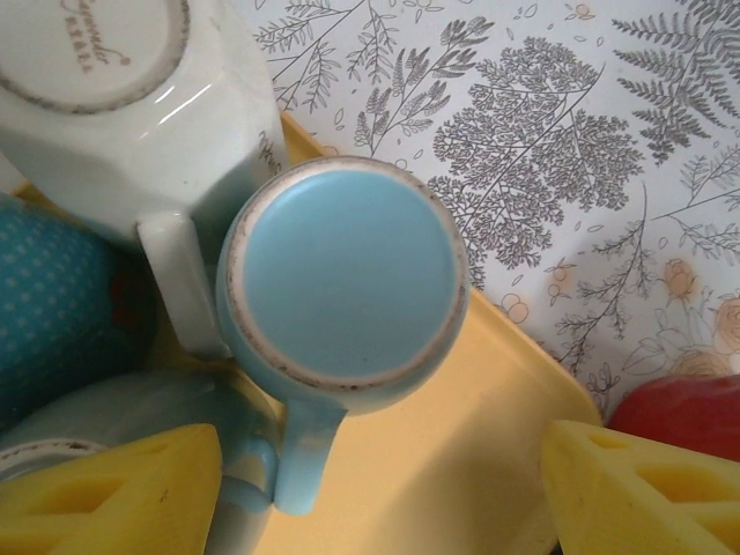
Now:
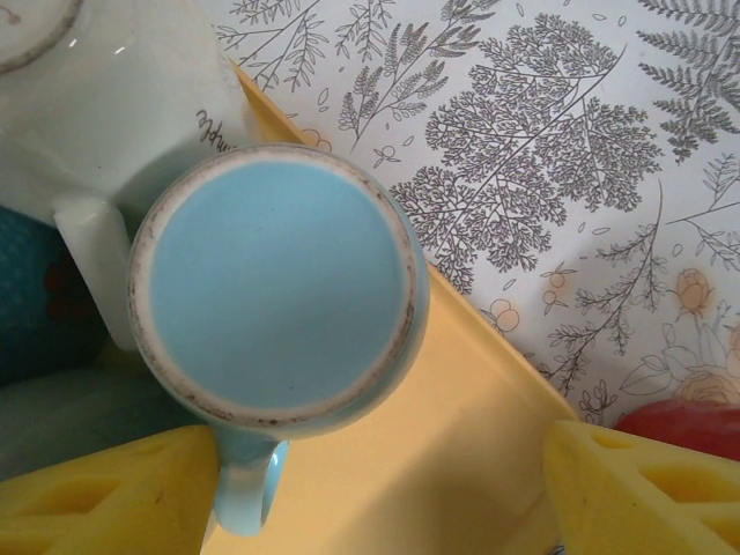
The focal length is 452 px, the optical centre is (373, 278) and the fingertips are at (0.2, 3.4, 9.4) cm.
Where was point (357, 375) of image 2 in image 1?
[421, 346]
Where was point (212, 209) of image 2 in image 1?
[294, 211]
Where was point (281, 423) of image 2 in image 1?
[360, 388]
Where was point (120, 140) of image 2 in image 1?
[203, 158]
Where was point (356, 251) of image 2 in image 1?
[415, 244]
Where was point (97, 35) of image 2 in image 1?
[197, 72]
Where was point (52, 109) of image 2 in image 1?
[156, 133]
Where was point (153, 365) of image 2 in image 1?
[250, 342]
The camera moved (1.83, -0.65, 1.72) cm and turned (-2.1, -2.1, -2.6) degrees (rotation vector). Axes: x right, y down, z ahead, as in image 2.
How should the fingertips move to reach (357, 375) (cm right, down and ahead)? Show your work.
In image 1: (421, 346)
Lens distortion: small
With the camera's turn undone = (421, 346) rotated by (2.1, 2.1, 2.6) degrees = (435, 332)
Parallax in x = 435 - 357 = 78 px
Pixels from centre = 435 - 373 = 62 px
Depth = (focal length * move right - pixels from centre * move ahead) / parallax = (452 * 1.83 - 62 * 1.72) / 78 = (827.16 - 106.64) / 78 = 720.52 / 78 = 9.2 cm
Right of the camera = (x - centre x) * depth / focal length = (357 - 373) * 9.2 / 452 = -0.3 cm
Down from the camera = (y - centre y) * depth / focal length = (375 - 278) * 9.2 / 452 = 2.0 cm
From the fingertips = (right, down, depth) - fingertips = (-0.3, 2.0, 9.2) - (0.2, 3.4, 9.4) = (-0.5, -1.4, -0.2) cm
Is that point where the fingertips would close? maybe
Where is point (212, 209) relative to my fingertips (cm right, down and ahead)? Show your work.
In image 1: (294, 211)
Lens distortion: small
With the camera's turn undone = (294, 211) rotated by (2.1, 2.1, 2.6) degrees = (314, 191)
Parallax in x = 314 - 212 = 102 px
Pixels from centre = 314 - 373 = -59 px
Depth = (focal length * move right - pixels from centre * move ahead) / parallax = (452 * 1.83 - (-59) * 1.72) / 102 = (827.16 - (-101.48)) / 102 = 928.64 / 102 = 9.1 cm
Right of the camera = (x - centre x) * depth / focal length = (212 - 373) * 9.1 / 452 = -3.2 cm
Down from the camera = (y - centre y) * depth / focal length = (209 - 278) * 9.1 / 452 = -1.4 cm
From the fingertips = (right, down, depth) - fingertips = (-3.2, -1.4, 9.1) - (0.2, 3.4, 9.4) = (-3.4, -4.8, -0.3) cm
Is that point where the fingertips would close? no
